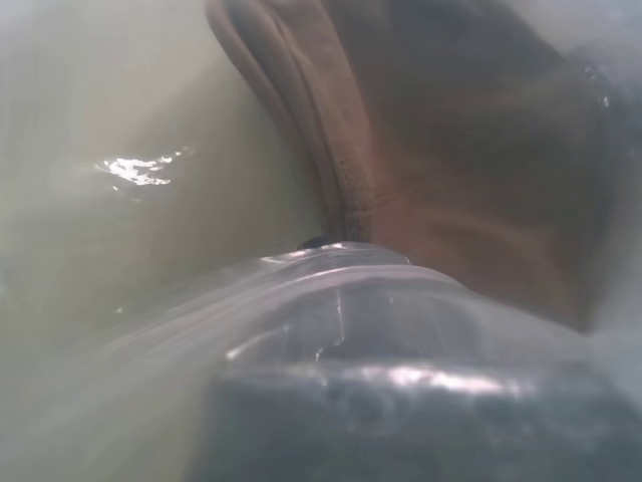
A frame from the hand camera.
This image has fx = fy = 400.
Judging from the image, how far is point (31, 432) from point (73, 384)? I need it in cm. Answer: 1.5 cm
Not the pixel distance, the real one: how far is point (470, 329) from point (459, 443)? I need it in cm. Answer: 3.8 cm
Does point (459, 443) sit beyond the 8 cm mark from the camera? (Y/N) Answer: Y
